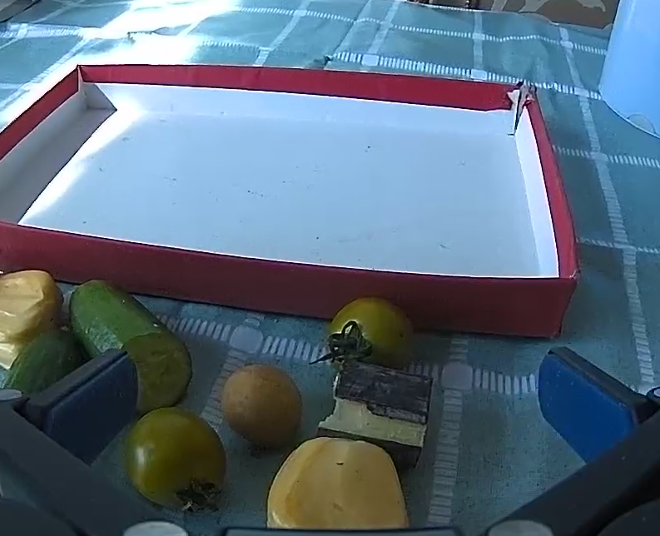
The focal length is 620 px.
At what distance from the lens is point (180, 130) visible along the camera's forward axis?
39.8 cm

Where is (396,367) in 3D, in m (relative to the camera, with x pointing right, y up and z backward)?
(0.025, -0.039, -0.238)

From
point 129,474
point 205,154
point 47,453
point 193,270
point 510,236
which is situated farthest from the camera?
point 205,154

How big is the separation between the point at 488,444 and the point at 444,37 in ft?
1.434

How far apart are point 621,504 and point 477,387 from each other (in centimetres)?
19.0

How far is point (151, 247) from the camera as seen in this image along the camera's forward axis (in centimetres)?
25.6

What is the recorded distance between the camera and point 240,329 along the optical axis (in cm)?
27.2

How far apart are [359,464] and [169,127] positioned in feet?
0.929

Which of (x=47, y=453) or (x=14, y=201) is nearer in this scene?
(x=47, y=453)

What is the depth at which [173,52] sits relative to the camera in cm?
50.6

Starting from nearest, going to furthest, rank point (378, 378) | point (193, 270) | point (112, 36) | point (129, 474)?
point (129, 474), point (378, 378), point (193, 270), point (112, 36)

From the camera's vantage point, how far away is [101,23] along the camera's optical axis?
0.564m

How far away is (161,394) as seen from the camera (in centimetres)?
22.8

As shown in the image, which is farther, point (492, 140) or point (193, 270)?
point (492, 140)

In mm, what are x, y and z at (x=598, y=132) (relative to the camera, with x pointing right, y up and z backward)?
(200, 97, -424)

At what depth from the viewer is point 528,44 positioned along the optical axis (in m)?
0.540

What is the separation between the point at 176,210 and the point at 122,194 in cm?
3.8

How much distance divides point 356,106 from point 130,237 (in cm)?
17.6

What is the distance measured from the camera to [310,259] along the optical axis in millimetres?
304

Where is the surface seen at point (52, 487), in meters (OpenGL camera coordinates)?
(-0.033, -0.027, -0.066)

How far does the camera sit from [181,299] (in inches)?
11.12

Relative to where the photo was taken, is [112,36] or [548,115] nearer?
[548,115]

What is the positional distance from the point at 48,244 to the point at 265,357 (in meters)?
0.112
